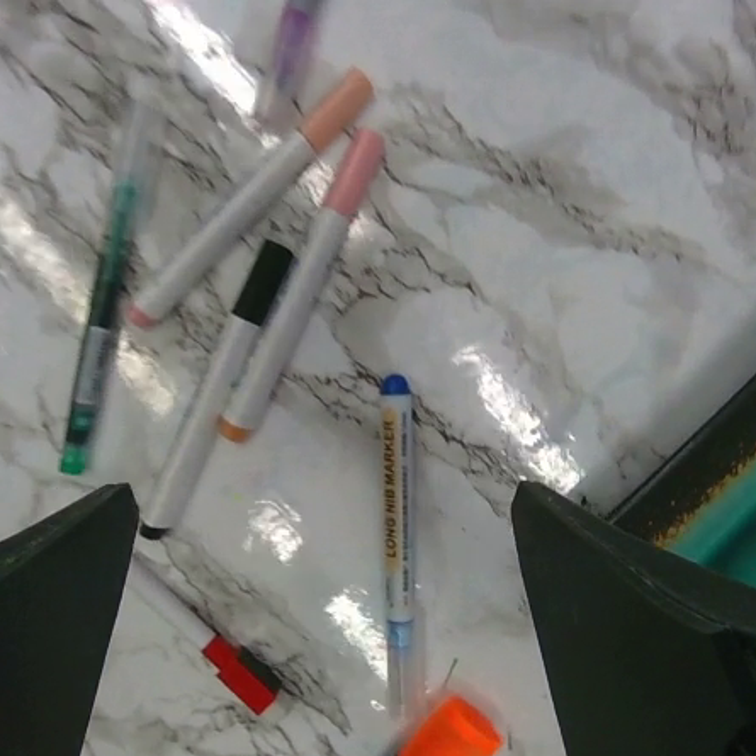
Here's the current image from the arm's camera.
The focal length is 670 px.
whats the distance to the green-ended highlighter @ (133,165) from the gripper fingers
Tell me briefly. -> roughly 16.2 centimeters
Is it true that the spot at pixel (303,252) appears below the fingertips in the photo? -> No.
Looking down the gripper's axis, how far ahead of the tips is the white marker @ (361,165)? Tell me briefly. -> Roughly 13.9 centimeters ahead of the tips.
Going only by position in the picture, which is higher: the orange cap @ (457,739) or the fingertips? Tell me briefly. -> The fingertips are higher in the picture.
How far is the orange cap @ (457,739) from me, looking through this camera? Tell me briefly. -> Roughly 25.1 centimeters.
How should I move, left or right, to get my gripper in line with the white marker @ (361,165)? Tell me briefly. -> Right, I think.
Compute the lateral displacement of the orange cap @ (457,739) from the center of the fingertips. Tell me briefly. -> 4.8 centimeters to the right, approximately.
